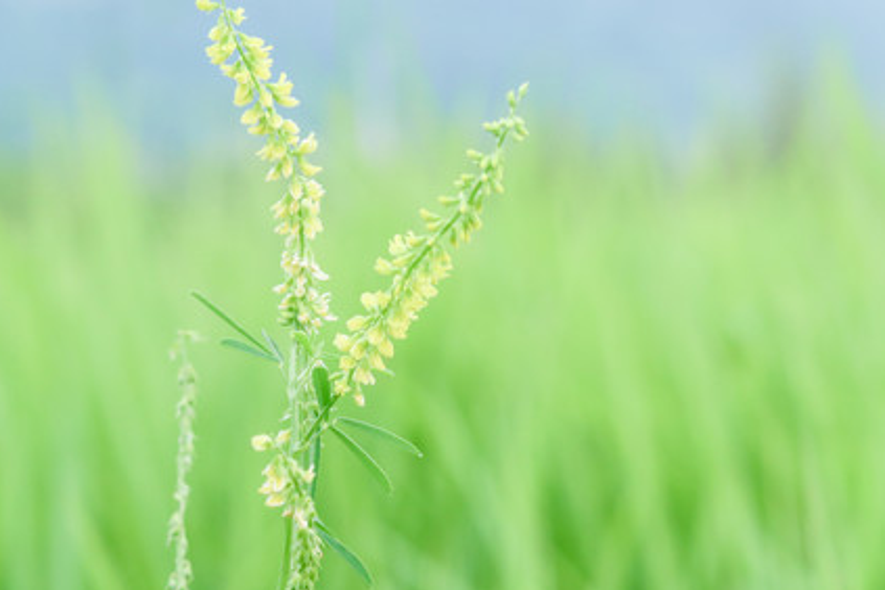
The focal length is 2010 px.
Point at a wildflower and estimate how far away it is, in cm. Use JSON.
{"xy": [419, 264], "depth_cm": 34.8}
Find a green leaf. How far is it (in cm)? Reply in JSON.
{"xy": [383, 436], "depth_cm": 36.8}
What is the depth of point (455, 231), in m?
0.35
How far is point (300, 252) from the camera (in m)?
0.35
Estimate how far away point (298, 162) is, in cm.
34.7
